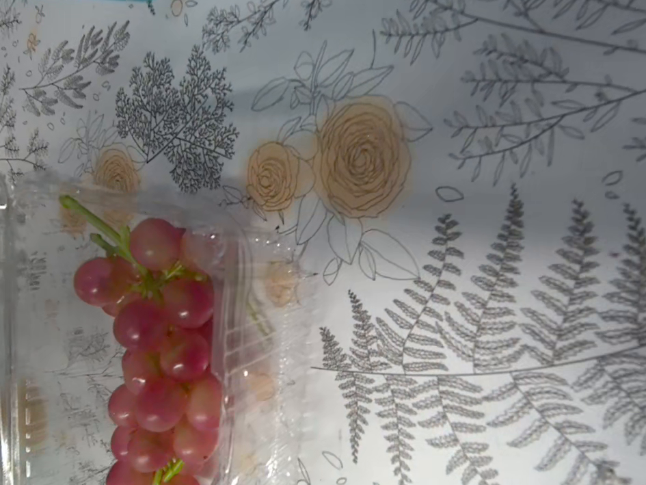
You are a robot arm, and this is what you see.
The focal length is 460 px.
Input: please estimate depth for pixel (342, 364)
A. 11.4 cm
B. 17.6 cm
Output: B. 17.6 cm
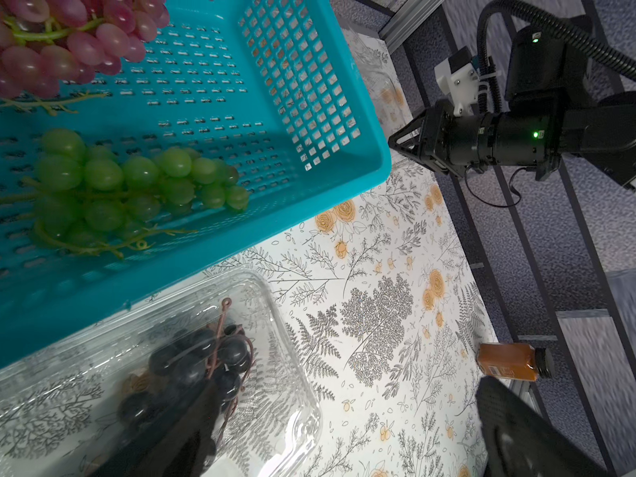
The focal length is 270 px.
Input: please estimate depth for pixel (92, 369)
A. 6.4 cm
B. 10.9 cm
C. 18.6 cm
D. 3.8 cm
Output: C. 18.6 cm
